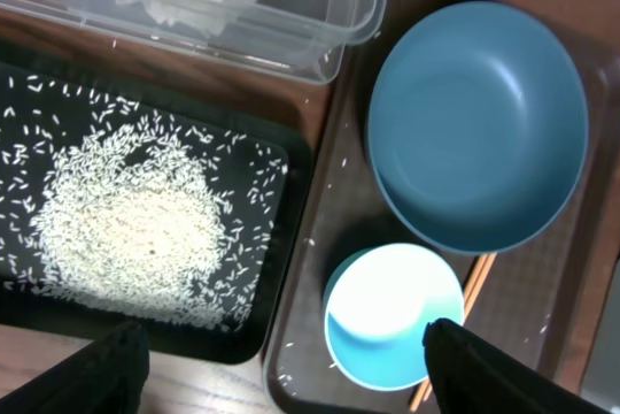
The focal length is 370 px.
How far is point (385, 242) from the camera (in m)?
0.342
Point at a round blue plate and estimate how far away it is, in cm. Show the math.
Pixel: (479, 113)
Endpoints: (367, 128), (587, 128)
Size in the image = 587 − 367 = 220 px
Actual size ≈ 19.3 cm
Distance from the camera = focal length × actual size ÷ size in the image = 370 × 19.3 ÷ 220 = 32.5 cm
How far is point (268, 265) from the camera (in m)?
0.324
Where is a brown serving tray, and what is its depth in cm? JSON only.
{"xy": [519, 317], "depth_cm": 37.5}
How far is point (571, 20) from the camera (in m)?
0.368
